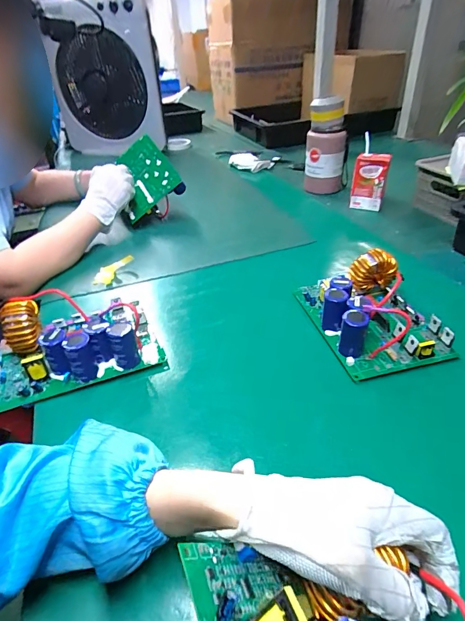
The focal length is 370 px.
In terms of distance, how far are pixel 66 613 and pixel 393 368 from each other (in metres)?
0.37

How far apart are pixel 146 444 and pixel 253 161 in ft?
3.29

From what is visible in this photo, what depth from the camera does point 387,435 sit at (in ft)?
1.70

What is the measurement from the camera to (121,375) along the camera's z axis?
1.462 feet

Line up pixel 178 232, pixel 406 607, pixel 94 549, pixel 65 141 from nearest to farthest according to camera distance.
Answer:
pixel 406 607
pixel 94 549
pixel 178 232
pixel 65 141

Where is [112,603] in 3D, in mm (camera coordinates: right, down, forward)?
(-85, 208, 264)

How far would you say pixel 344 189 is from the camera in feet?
3.01

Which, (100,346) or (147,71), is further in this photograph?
(147,71)

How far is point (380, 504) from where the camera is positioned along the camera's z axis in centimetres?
22.4

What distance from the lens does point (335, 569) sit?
0.19 meters

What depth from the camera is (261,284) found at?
606mm

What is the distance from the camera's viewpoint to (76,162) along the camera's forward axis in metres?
1.54

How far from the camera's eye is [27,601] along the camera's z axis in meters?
0.26

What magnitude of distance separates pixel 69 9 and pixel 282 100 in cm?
89.6

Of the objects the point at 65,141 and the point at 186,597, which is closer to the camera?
the point at 186,597

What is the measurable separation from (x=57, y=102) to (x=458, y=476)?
173.8cm

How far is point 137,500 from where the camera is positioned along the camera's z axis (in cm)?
24.4

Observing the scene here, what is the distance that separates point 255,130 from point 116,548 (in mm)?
1487

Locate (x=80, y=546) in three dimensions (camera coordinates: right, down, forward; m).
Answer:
(-0.105, 0.163, 0.255)

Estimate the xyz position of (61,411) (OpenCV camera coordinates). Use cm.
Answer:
(-19.9, 11.8, 43.2)

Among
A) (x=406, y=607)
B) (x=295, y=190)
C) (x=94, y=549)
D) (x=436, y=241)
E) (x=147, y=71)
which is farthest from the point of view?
(x=147, y=71)

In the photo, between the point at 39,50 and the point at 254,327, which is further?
the point at 39,50

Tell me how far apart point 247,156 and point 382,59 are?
0.50 m
